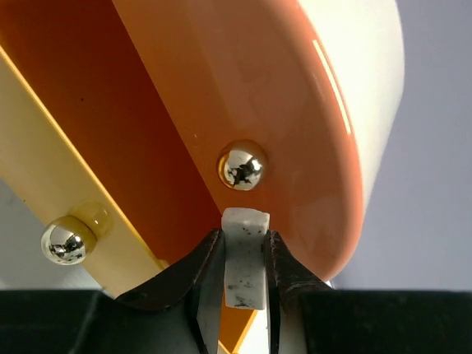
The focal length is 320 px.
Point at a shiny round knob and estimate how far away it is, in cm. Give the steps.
Location: (68, 240)
Edge pixels: (49, 259), (84, 224)
Apparent size = √((84 − 49)² + (259 − 224)²) = 49 px
Actual size ≈ 2.1 cm
Depth = focal length × actual size ÷ apparent size = 320 × 2.1 ÷ 49 = 13.7 cm
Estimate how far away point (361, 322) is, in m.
0.03
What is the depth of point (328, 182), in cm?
13.9
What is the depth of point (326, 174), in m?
0.14
